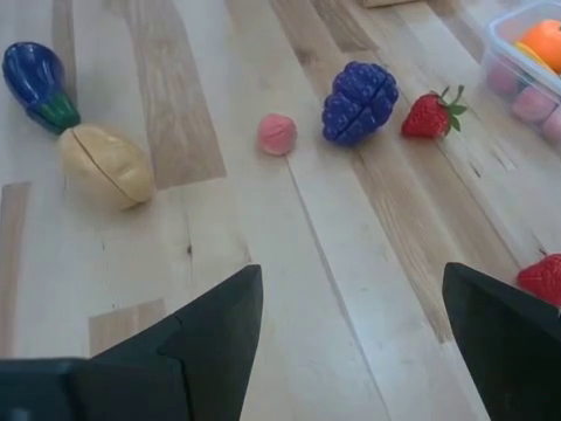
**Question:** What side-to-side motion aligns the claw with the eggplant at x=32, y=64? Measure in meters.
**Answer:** The sideways correction needed to align the end effector with the eggplant at x=32, y=64 is 0.202 meters to the left.

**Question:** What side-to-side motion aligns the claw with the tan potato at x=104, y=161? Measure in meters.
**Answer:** The sideways correction needed to align the end effector with the tan potato at x=104, y=161 is 0.128 meters to the left.

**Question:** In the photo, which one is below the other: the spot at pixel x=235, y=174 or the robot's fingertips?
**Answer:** In the photo, the robot's fingertips are below the spot at pixel x=235, y=174.

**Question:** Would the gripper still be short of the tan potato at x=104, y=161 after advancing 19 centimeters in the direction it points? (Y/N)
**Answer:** N

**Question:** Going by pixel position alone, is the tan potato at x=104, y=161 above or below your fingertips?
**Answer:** In the photo, the tan potato at x=104, y=161 is above the fingertips.

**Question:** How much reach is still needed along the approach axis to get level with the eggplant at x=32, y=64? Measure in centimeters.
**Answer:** Measured along the approach axis, the fingertips are short of the eggplant at x=32, y=64 by 17.4 centimeters.

